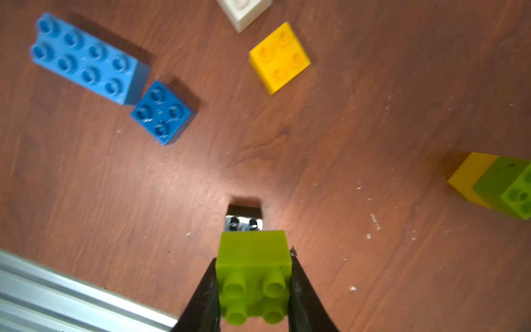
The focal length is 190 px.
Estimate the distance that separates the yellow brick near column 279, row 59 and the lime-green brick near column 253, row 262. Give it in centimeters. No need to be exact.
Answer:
Approximately 12 centimeters.
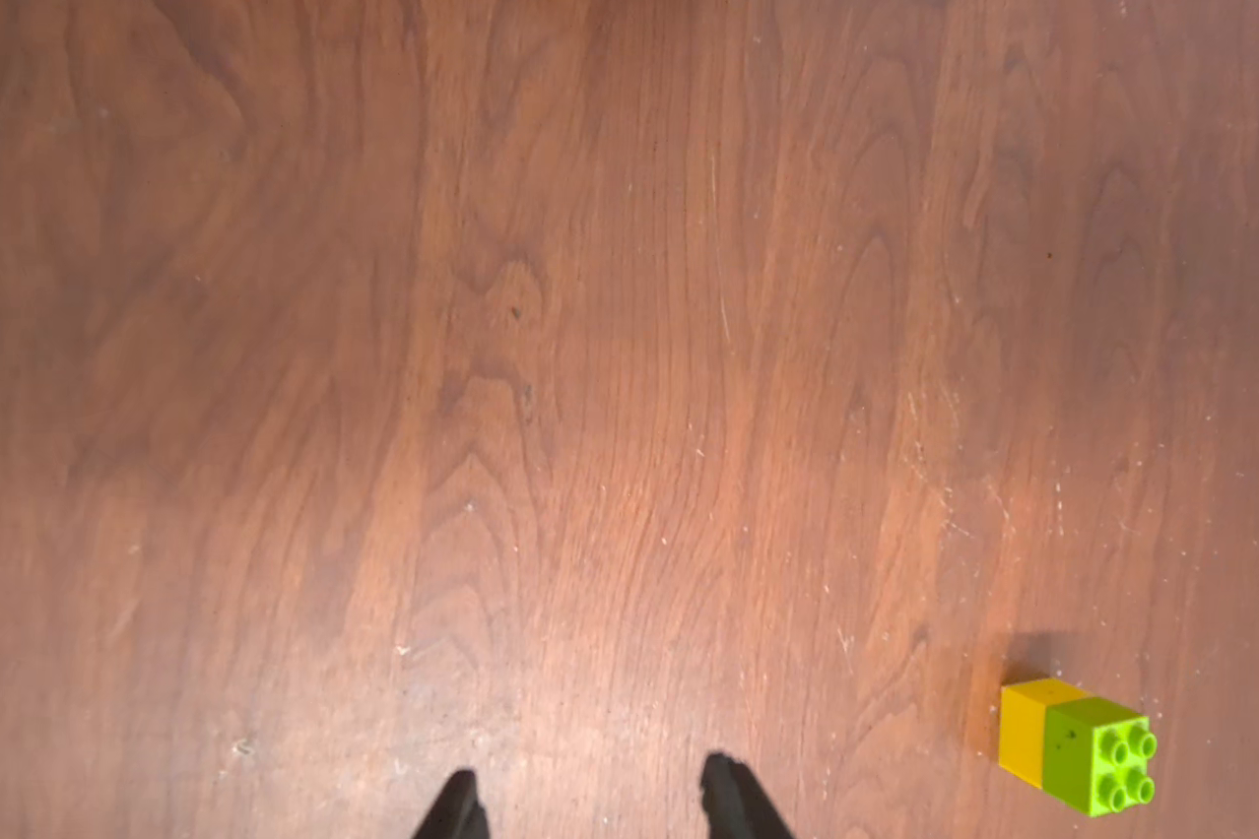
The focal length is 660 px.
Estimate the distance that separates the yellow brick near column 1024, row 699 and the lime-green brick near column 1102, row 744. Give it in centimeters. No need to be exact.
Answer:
Approximately 3 centimeters.
